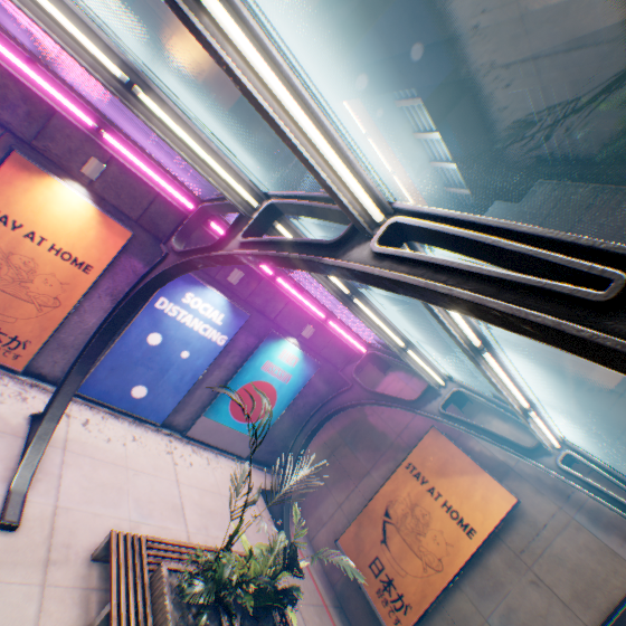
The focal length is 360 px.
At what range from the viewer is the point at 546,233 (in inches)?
87.4

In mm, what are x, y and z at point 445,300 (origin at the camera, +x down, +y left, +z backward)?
(-95, -934, -2563)

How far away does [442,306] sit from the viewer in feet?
8.95

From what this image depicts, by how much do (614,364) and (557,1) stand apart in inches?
287

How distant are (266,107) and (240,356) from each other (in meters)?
9.52

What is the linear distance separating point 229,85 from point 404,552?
18944 mm

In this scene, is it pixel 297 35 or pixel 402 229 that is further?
pixel 297 35

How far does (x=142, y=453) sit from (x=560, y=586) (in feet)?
33.4

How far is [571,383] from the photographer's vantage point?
9536 millimetres

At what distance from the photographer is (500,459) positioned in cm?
966

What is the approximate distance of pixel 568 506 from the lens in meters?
8.35

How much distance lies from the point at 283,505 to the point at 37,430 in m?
7.19

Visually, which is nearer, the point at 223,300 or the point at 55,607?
the point at 55,607

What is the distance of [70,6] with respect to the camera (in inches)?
149

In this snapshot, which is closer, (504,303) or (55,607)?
(504,303)

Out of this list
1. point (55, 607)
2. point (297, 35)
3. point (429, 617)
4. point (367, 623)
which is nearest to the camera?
point (55, 607)

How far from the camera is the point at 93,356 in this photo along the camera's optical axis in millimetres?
7778

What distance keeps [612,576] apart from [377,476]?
5.70 meters

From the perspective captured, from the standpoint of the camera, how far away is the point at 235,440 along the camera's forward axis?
12.4 m

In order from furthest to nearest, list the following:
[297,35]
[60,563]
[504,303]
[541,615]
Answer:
1. [297,35]
2. [541,615]
3. [60,563]
4. [504,303]

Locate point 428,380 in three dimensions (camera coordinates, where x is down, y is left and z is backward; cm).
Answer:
(175, -300, -946)

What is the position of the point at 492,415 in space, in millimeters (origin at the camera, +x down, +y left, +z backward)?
(2886, -5068, -10346)

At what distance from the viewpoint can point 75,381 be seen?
7.56m
